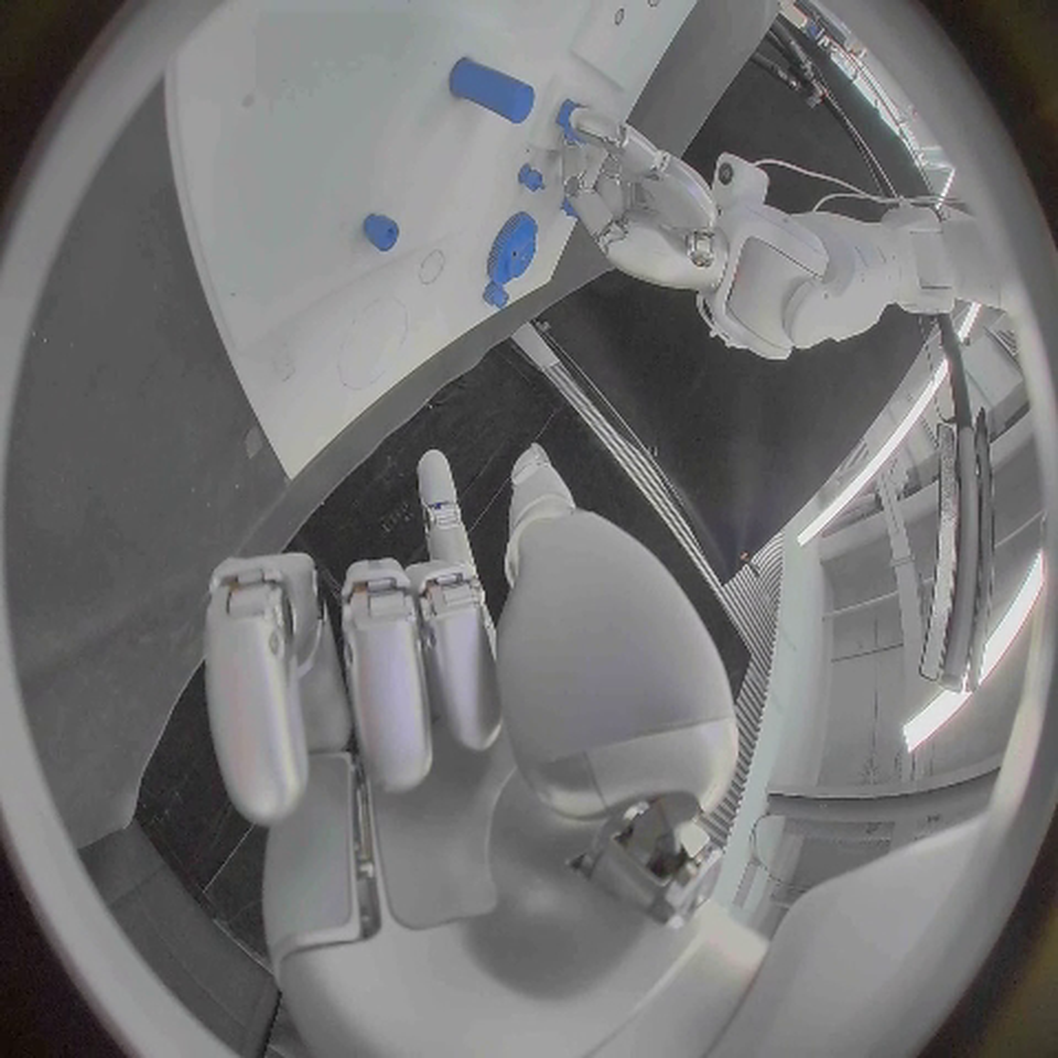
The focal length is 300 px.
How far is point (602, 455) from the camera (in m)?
1.002
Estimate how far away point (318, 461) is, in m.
0.218
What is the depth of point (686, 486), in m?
1.148
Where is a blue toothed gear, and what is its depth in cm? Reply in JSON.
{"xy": [512, 252], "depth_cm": 22.4}
